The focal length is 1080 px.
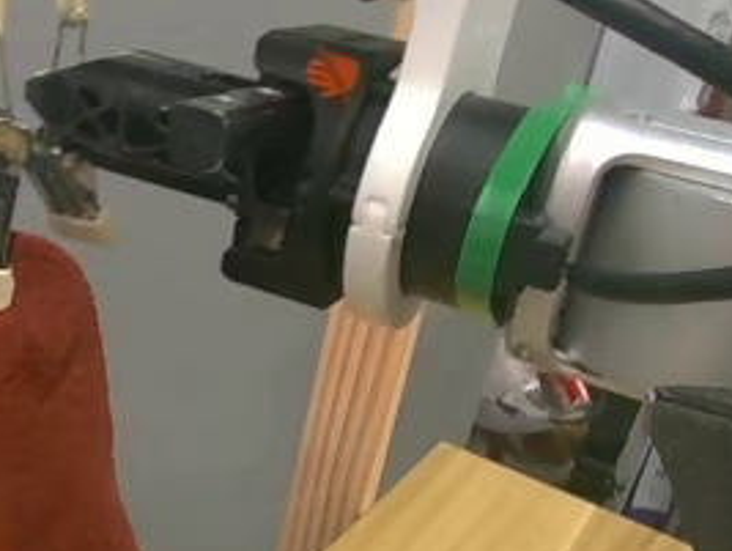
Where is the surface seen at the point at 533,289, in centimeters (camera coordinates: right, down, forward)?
(3.2, 0.3, 21.6)

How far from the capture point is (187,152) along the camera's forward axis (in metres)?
0.216

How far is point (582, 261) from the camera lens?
0.218 metres

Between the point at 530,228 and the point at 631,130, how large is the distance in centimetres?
2.7

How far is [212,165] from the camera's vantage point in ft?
0.709

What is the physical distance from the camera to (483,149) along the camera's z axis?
21.5cm

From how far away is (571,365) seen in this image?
0.227 meters

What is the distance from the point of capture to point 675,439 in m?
0.110

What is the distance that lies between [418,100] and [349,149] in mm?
20

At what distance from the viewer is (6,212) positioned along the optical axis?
234 mm

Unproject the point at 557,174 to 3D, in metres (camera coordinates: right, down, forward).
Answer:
(0.035, -0.018, 0.215)

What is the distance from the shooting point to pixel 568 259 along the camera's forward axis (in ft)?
0.704

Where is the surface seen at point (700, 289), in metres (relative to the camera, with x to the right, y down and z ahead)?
(0.057, 0.003, 0.196)

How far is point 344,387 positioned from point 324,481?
0.049 metres

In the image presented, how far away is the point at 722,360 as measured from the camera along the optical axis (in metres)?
0.214
